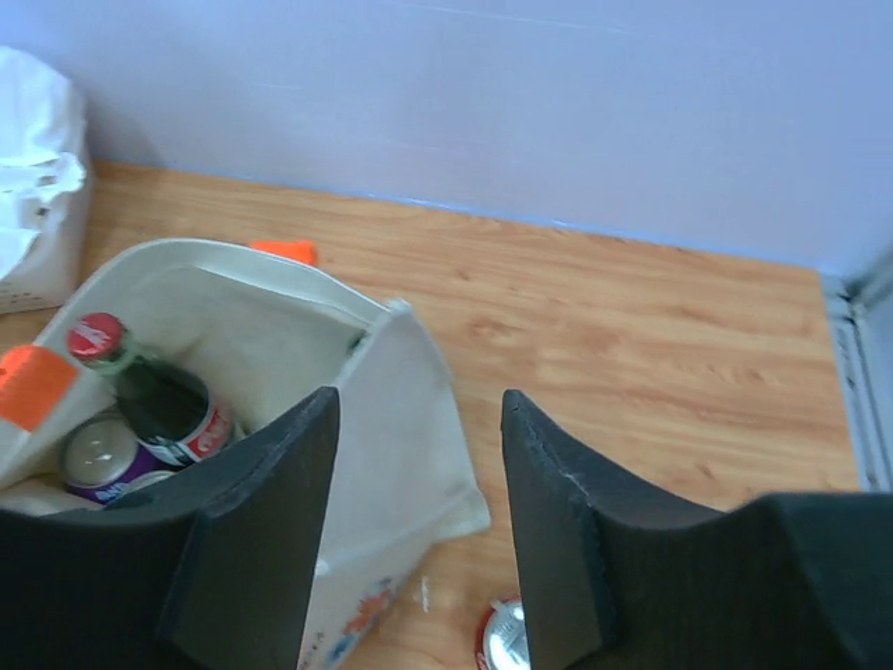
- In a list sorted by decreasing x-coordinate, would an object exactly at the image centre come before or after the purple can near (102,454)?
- before
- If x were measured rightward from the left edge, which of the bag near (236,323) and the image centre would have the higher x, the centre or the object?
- the centre
